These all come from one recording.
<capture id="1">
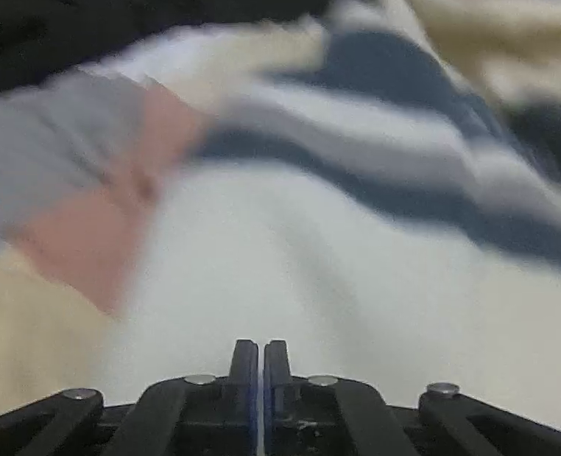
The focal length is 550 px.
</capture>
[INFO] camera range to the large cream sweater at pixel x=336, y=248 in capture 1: 24.6 cm
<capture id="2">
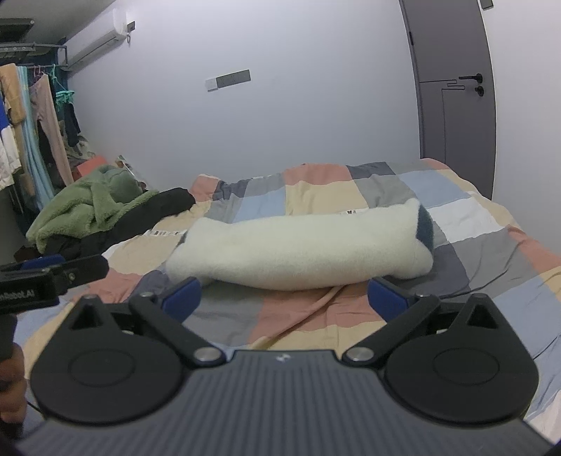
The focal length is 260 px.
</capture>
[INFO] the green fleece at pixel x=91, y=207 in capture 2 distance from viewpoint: 79.4 cm
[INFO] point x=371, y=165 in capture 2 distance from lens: 95.3 cm
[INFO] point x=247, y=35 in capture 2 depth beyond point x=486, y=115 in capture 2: 68.8 cm
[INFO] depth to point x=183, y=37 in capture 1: 46.8 cm
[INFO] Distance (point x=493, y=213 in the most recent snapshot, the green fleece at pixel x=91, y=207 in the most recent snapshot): 129.4 cm
